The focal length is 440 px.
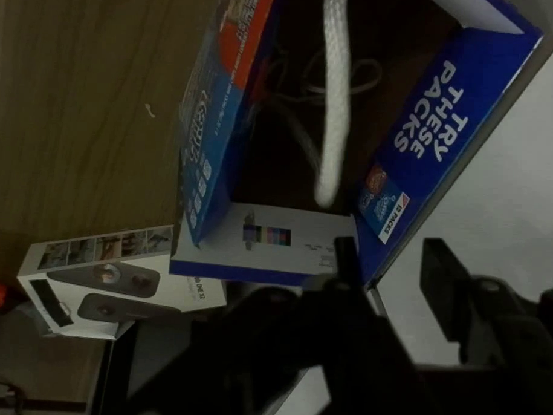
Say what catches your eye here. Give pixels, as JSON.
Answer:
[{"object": "thick white string", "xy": [336, 95]}]

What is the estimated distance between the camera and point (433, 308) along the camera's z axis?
157mm

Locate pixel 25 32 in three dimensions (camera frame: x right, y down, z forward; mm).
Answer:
(-238, -167, 442)

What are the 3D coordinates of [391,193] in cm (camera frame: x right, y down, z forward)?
(9.5, -1.2, 35.9)

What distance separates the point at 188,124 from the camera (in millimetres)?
390

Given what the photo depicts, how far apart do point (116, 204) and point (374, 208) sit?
35.1 centimetres

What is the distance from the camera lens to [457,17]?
31.9 cm

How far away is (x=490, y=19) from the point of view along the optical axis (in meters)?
0.281

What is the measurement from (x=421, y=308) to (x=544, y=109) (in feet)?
0.509

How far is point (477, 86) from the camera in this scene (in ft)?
0.978

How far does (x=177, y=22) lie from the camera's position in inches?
17.80

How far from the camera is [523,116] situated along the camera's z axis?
270mm

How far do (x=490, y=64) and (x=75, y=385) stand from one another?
815mm

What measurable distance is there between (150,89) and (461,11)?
12.86 inches

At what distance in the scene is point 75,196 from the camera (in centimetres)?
56.4

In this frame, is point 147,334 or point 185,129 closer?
point 185,129

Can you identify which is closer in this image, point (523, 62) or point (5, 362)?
point (523, 62)

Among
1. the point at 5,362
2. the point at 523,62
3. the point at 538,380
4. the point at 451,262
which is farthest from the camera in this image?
the point at 5,362
